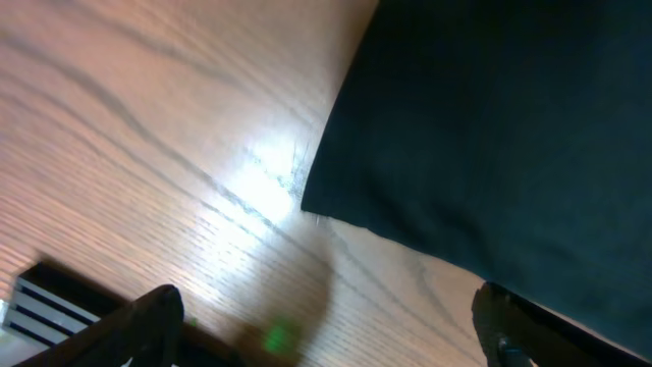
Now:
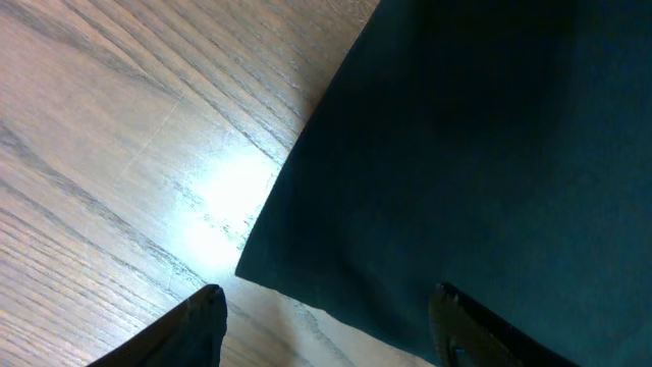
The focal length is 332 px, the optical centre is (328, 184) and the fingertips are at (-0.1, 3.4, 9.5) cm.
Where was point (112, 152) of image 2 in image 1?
[200, 129]
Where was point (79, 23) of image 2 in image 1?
[177, 41]
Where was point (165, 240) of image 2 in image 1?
[237, 188]
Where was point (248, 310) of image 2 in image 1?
[298, 239]
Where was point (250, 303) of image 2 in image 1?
[299, 234]
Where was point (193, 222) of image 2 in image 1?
[256, 175]
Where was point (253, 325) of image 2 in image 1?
[301, 250]
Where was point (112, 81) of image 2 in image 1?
[198, 78]
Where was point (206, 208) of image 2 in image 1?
[264, 164]
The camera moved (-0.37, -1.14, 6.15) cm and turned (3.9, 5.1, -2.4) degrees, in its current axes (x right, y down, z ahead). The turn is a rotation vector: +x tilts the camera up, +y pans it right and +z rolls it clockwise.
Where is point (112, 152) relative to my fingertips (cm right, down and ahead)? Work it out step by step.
In image 1: (200, 129)
Lens distortion: small
Corrected for the turn = (200, 129) rotated by (-3.9, -5.1, 2.4) degrees = (168, 144)
Disparity in x = 168 − 112 = 56 px
Pixels from centre = 168 − 328 = -160 px
Depth = (focal length × move right − pixels from centre × move ahead) / disparity = (332 × (-0.37) − (-160) × 6.15) / 56 = (-122.84 − (-984)) / 56 = 861.16 / 56 = 15.4 cm
Right of the camera ≈ -10.2 cm
Down from the camera ≈ -1.5 cm
Offset = (right, down, depth) − fingertips = (-10.2, -1.5, 15.4) − (-0.1, 3.4, 9.5) = (-10.1, -4.9, 5.9) cm
If I closed now, would that point be between the fingertips? no
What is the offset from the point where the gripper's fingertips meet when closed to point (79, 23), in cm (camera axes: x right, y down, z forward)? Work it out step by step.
In image 1: (177, 41)
Lens distortion: small
Corrected for the turn = (177, 41) rotated by (-3.9, -5.1, 2.4) degrees = (150, 55)
Disparity in x = 150 − 79 = 71 px
Pixels from centre = 150 − 328 = -178 px
Depth = (focal length × move right − pixels from centre × move ahead) / disparity = (332 × (-0.37) − (-178) × 6.15) / 71 = (-122.84 − (-1094.7)) / 71 = 971.86 / 71 = 13.7 cm
Right of the camera ≈ -10.5 cm
Down from the camera ≈ -6.7 cm
Offset = (right, down, depth) − fingertips = (-10.5, -6.7, 13.7) − (-0.1, 3.4, 9.5) = (-10.4, -10.1, 4.2) cm
If I closed now, would that point be between the fingertips? no
